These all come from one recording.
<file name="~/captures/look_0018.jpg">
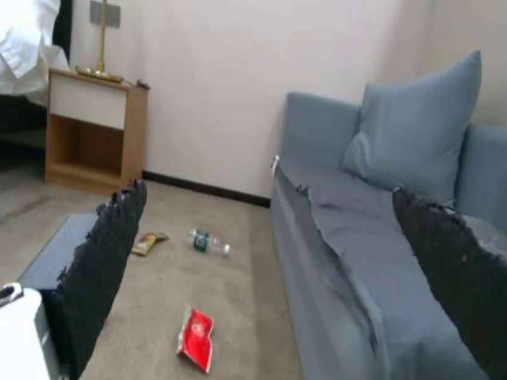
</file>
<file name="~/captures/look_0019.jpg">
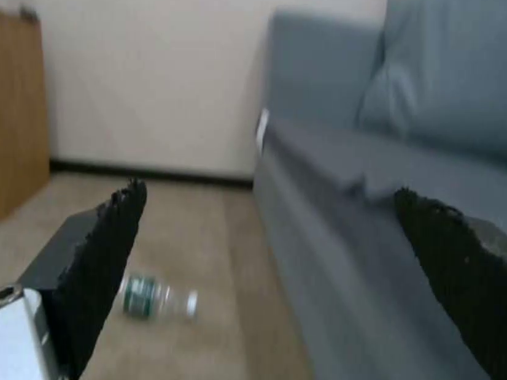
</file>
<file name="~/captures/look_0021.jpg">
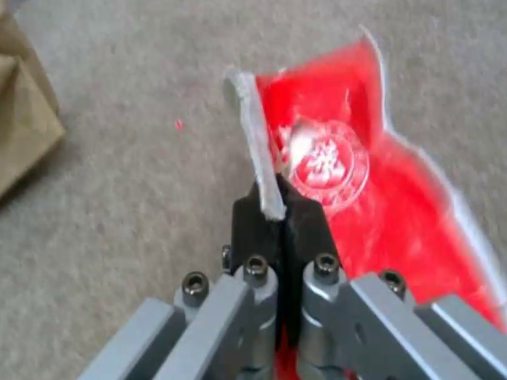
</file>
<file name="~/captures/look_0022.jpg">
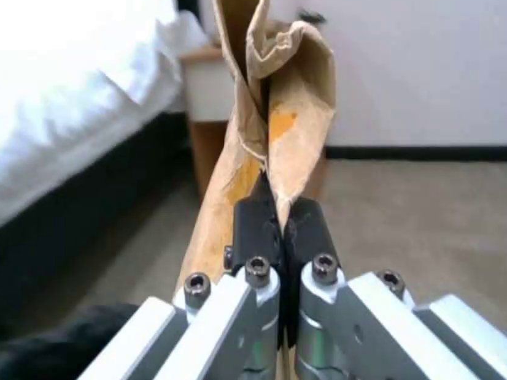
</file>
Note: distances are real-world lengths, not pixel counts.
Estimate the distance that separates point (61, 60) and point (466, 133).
1.25 m
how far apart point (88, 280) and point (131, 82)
0.52 m
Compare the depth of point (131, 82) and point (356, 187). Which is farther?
point (356, 187)
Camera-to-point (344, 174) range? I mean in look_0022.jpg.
1.18 m
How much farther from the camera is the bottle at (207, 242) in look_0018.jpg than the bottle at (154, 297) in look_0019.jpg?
0.62 m
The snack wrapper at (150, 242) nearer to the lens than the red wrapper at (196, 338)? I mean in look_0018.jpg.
no
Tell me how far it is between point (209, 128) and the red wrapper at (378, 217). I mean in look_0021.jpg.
0.13 m
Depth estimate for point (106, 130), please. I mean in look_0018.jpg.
1.77 m
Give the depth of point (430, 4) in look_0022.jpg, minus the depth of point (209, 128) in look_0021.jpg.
0.76 m
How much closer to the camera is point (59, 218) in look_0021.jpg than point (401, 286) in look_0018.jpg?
0.34 m
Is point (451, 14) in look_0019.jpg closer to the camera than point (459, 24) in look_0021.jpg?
no
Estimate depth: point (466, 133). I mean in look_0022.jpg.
1.08 m
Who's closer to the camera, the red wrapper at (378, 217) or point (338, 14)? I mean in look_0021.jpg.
the red wrapper at (378, 217)
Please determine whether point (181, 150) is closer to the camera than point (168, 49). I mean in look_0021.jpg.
yes
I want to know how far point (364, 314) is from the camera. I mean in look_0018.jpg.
0.48 m
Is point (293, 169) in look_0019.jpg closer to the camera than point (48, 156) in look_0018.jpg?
yes
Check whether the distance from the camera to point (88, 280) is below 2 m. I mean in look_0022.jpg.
yes
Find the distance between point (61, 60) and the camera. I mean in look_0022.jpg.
0.65 m
